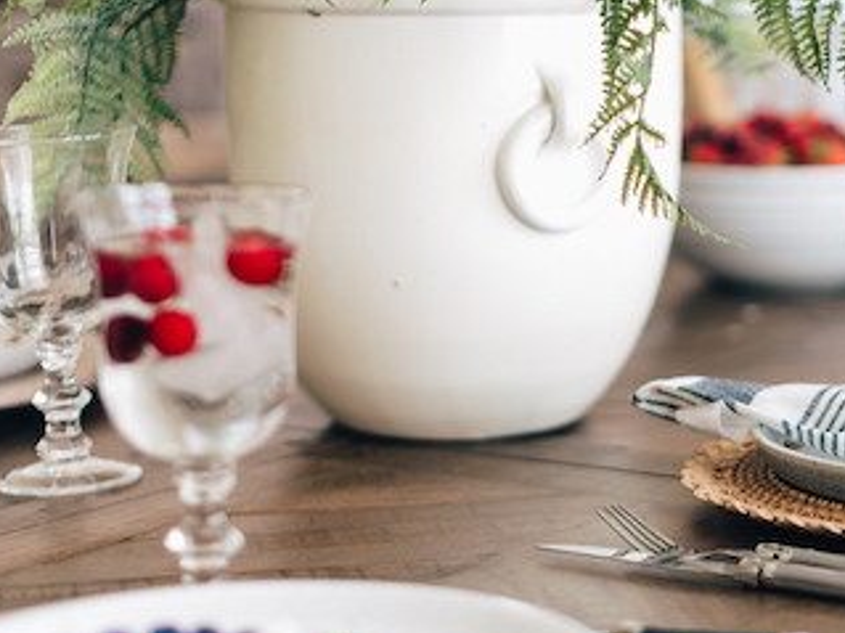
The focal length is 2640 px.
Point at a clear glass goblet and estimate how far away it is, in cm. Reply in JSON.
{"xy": [197, 337], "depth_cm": 119.6}
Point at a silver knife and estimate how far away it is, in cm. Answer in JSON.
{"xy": [793, 578], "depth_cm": 129.6}
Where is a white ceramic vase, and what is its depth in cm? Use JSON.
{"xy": [448, 199], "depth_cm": 152.8}
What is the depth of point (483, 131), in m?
1.52
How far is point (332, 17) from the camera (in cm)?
151.3
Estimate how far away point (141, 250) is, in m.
1.19
